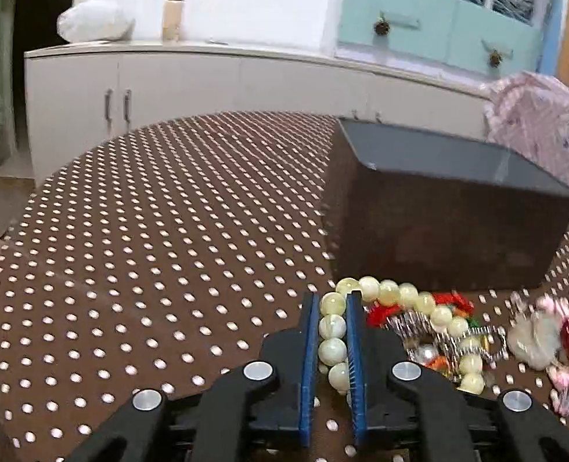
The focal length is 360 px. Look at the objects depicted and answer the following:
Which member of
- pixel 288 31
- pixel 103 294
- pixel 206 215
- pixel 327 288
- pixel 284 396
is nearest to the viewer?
pixel 284 396

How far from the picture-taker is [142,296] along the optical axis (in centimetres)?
15.8

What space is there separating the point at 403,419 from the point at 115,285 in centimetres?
14.6

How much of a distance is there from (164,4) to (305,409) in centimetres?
142.0

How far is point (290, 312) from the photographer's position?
0.16 m

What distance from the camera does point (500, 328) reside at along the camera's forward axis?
157 millimetres

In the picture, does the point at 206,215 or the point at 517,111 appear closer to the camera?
the point at 206,215

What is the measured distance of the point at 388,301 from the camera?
0.14 meters

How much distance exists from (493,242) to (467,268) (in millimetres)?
20

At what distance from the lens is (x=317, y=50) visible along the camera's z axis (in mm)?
1293

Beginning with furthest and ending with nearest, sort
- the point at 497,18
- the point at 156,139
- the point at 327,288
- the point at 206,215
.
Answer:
the point at 497,18 > the point at 156,139 > the point at 206,215 > the point at 327,288

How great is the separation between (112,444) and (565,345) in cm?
19.8

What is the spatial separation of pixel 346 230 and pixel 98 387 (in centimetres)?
12.9

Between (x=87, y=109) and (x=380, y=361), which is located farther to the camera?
(x=87, y=109)

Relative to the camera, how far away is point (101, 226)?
0.20m

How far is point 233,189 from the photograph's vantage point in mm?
267

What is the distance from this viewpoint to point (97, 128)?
992mm

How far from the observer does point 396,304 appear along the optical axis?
5.57 inches

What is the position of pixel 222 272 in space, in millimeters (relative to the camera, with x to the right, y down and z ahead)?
(-32, 21, 181)

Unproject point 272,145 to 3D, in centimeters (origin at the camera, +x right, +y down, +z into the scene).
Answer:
(-1.4, -8.8, 36.4)

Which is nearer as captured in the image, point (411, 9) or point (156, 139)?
point (156, 139)

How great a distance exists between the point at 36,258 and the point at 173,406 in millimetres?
152

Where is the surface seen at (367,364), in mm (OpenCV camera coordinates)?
(18, 31, 76)
